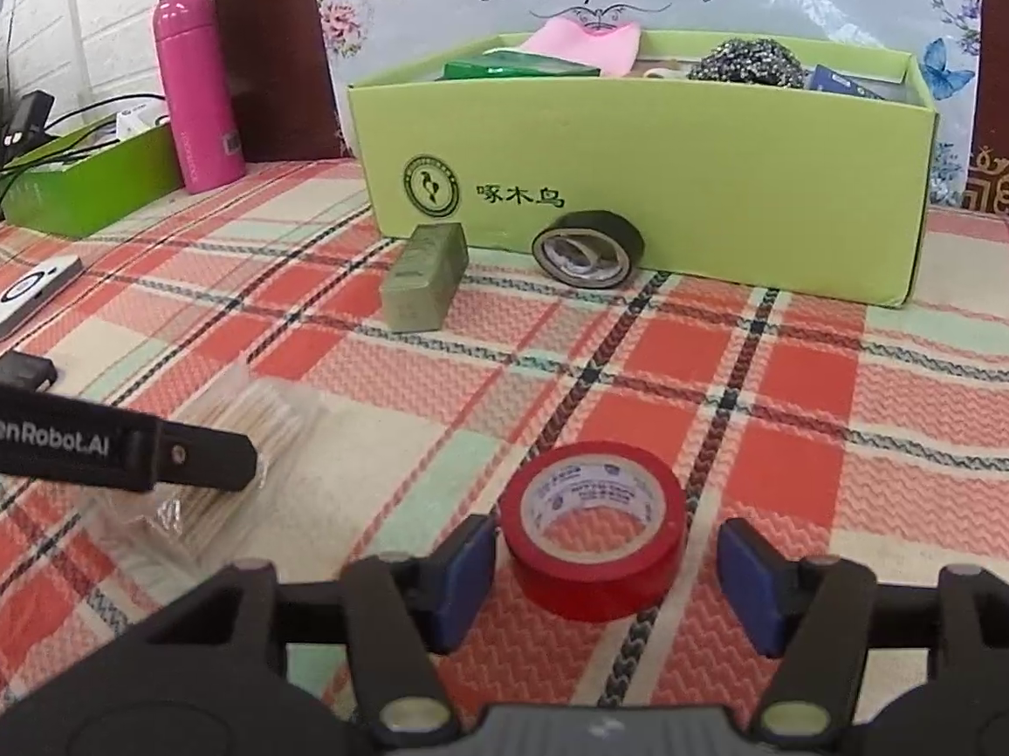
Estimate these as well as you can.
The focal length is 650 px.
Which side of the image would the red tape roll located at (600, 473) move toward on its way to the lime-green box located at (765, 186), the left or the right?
right
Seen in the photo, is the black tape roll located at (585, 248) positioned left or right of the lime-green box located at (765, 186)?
left
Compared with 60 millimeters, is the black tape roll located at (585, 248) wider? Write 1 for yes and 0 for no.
0
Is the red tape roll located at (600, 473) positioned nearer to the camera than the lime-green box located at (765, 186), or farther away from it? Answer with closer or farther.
closer
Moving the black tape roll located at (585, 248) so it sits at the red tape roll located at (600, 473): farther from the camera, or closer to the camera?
closer
